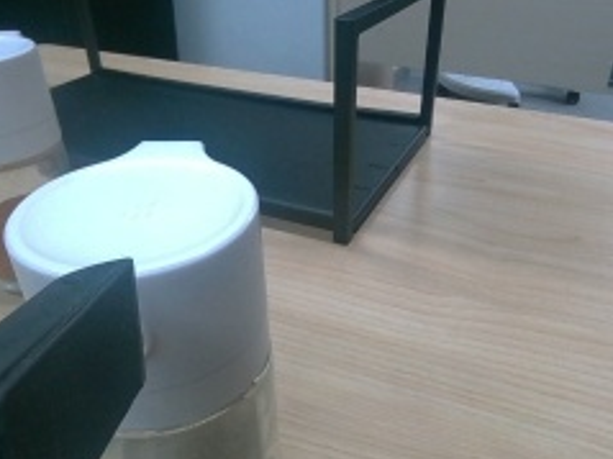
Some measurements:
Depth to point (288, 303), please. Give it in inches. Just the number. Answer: 14.1
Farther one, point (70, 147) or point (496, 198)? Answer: point (70, 147)
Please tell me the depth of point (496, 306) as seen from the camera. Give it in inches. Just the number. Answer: 13.7
